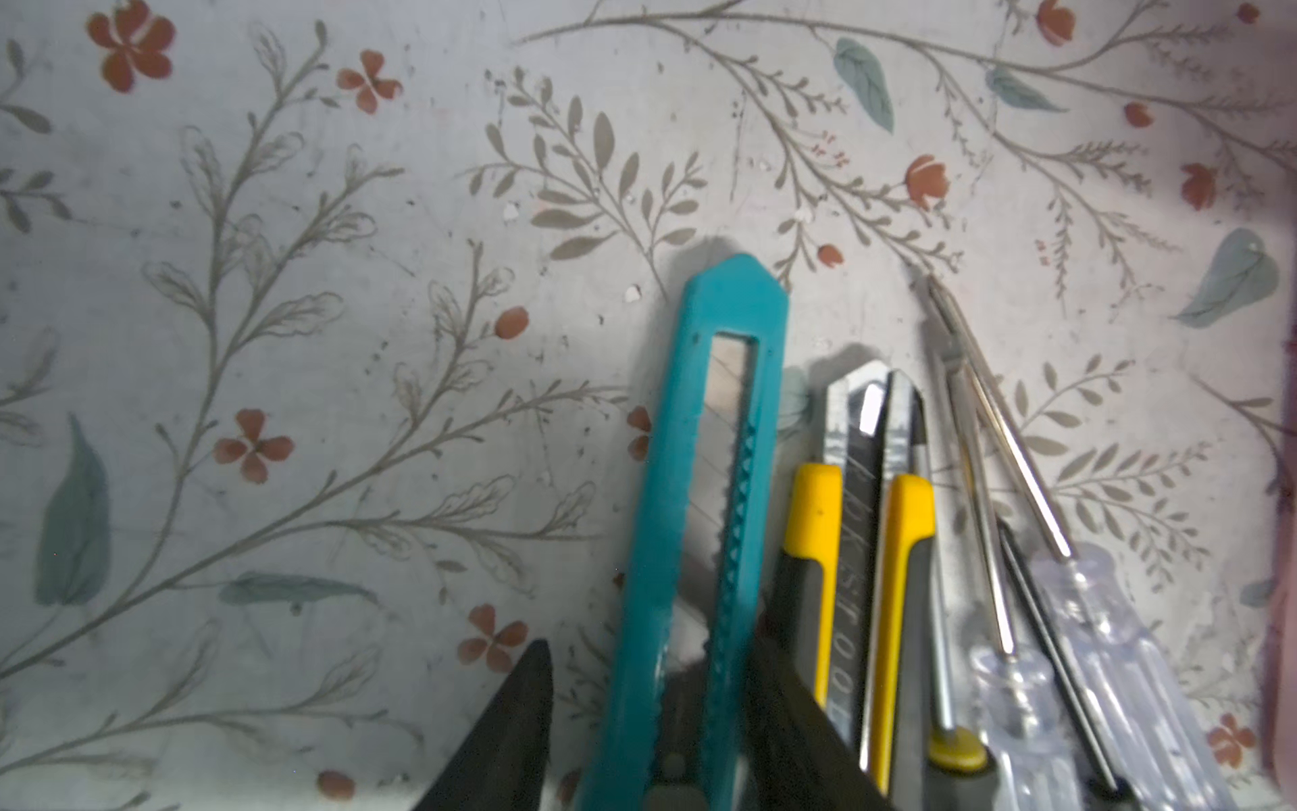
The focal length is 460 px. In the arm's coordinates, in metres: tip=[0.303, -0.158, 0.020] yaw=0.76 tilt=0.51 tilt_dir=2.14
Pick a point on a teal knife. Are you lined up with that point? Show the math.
Teal knife: at (708, 457)
Spot straight below the gripper: (645, 669)
Error right in the image ≈ 0.016 m
Error up in the image ≈ 0.040 m
Image right, in the arm's axes = (cos(yaw), sin(yaw)) = (cos(0.76), sin(0.76)) = (0.725, 0.689)
Image up, in the arm's axes = (-sin(yaw), cos(yaw)) = (-0.689, 0.725)
Move = error right * image right + error up * image up = 0.016 * (0.725, 0.689) + 0.040 * (-0.689, 0.725) = (-0.016, 0.040) m
New position = tip + move = (0.303, -0.158) + (-0.016, 0.040) = (0.287, -0.118) m
Length of the move = sqrt((-0.016)^2 + 0.040^2) = 0.043 m
Lined up (within 0.02 m)? 0.043 >= 0.02, so no
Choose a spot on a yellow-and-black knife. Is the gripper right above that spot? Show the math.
Yellow-and-black knife: at (867, 561)
Spot straight below the gripper: (645, 669)
Error right in the image ≈ 0.052 m
Error up in the image ≈ 0.018 m
Image right, in the arm's axes = (cos(yaw), sin(yaw)) = (cos(0.76), sin(0.76)) = (0.725, 0.689)
Image up, in the arm's axes = (-sin(yaw), cos(yaw)) = (-0.689, 0.725)
Move = error right * image right + error up * image up = 0.052 * (0.725, 0.689) + 0.018 * (-0.689, 0.725) = (0.025, 0.049) m
New position = tip + move = (0.303, -0.158) + (0.025, 0.049) = (0.328, -0.109) m
Length of the move = sqrt(0.025^2 + 0.049^2) = 0.055 m
Lined up (within 0.02 m)? 0.055 >= 0.02, so no
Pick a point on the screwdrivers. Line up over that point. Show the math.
Screwdrivers: at (1095, 632)
Spot straight below the gripper: (645, 669)
Error right in the image ≈ 0.104 m
Error up in the image ≈ 0.002 m
Image right, in the arm's axes = (cos(yaw), sin(yaw)) = (cos(0.76), sin(0.76)) = (0.725, 0.689)
Image up, in the arm's axes = (-sin(yaw), cos(yaw)) = (-0.689, 0.725)
Move = error right * image right + error up * image up = 0.104 * (0.725, 0.689) + 0.002 * (-0.689, 0.725) = (0.074, 0.073) m
New position = tip + move = (0.303, -0.158) + (0.074, 0.073) = (0.377, -0.085) m
Length of the move = sqrt(0.074^2 + 0.073^2) = 0.104 m
Lined up to begin with (within 0.02 m)? 0.104 >= 0.02, so no
